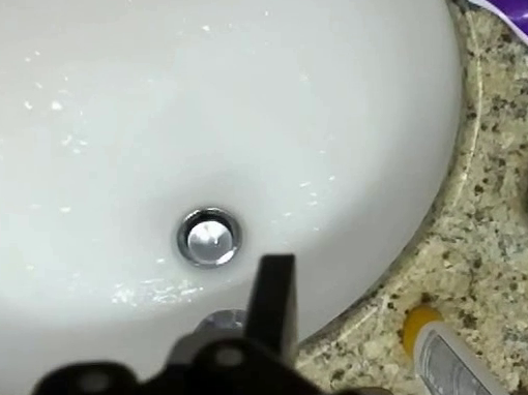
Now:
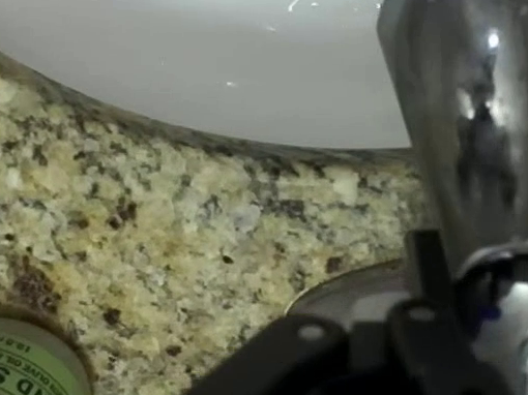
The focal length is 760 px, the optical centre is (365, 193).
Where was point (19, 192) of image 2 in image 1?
out of view
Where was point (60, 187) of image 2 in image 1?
out of view
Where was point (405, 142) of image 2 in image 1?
hidden
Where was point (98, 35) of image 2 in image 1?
[42, 370]
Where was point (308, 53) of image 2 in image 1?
[157, 347]
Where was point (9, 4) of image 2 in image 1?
out of view
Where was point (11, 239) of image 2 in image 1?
out of view
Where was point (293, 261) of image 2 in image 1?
out of view
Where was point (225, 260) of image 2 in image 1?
out of view
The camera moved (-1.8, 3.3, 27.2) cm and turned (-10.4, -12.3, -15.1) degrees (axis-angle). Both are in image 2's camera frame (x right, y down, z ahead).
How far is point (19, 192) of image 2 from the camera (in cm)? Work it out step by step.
Match in image 1: out of view, so can't triangulate
Estimated depth ≈ 27.2 cm
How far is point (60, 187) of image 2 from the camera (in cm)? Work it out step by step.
Match in image 1: out of view, so can't triangulate
Estimated depth ≈ 27.0 cm
